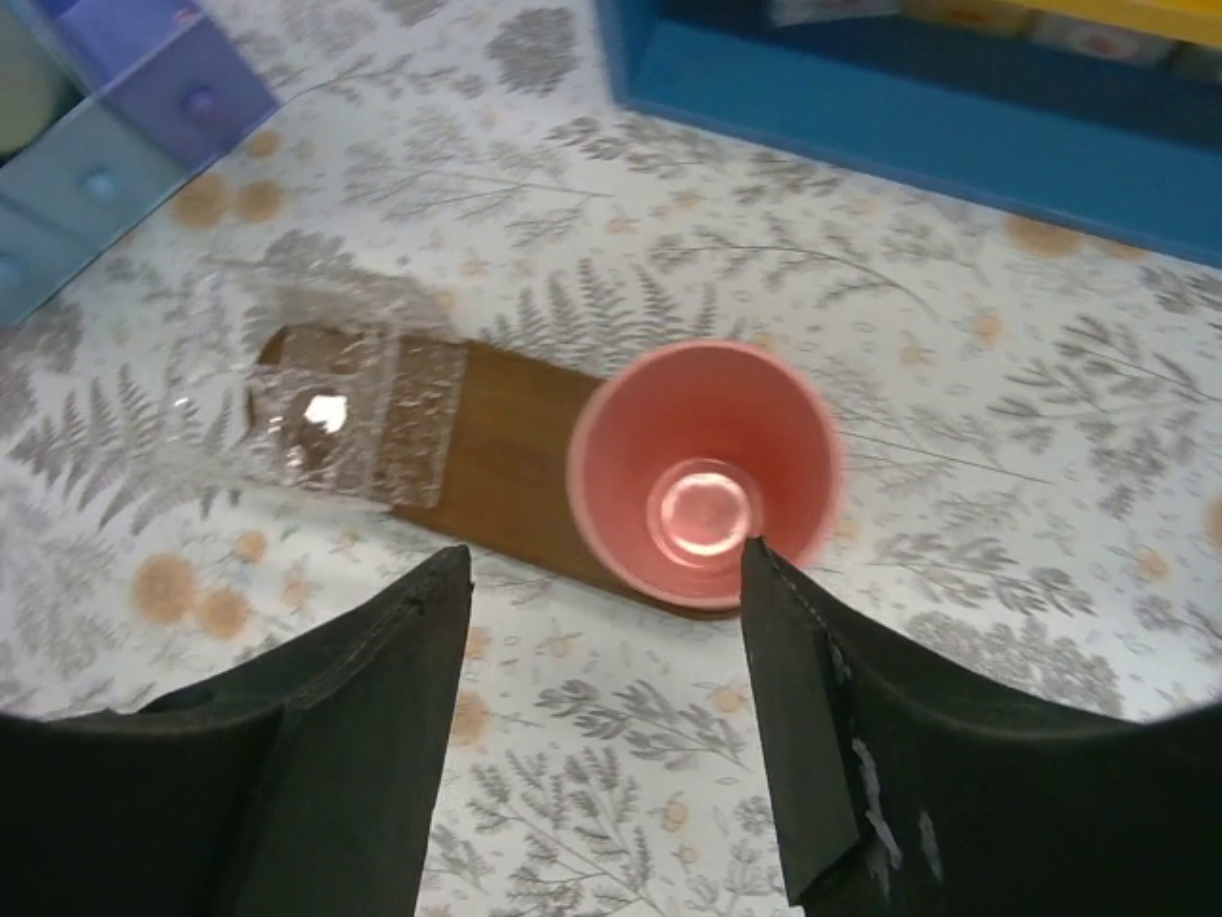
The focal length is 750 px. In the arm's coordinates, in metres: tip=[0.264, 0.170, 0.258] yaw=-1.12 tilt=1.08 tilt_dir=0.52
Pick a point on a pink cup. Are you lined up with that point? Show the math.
Pink cup: pixel (707, 449)
Going straight down, the gripper lands at: (647, 585)
Gap right in the picture: about 0.018 m
Gap up in the picture: about 0.070 m
Picture right, in the arm's axes = (cos(yaw), sin(yaw)) = (cos(-1.12), sin(-1.12)) = (0.436, -0.900)
Picture up, in the arm's axes = (-sin(yaw), cos(yaw)) = (0.900, 0.436)
Move = gap right * picture right + gap up * picture up = 0.018 * (0.436, -0.900) + 0.070 * (0.900, 0.436) = (0.071, 0.014) m
New position = tip + move = (0.264, 0.170) + (0.071, 0.014) = (0.335, 0.184) m
Length of the move = sqrt(0.071^2 + 0.014^2) = 0.072 m
Lined up (within 0.02 m)? 0.072 >= 0.02, so no
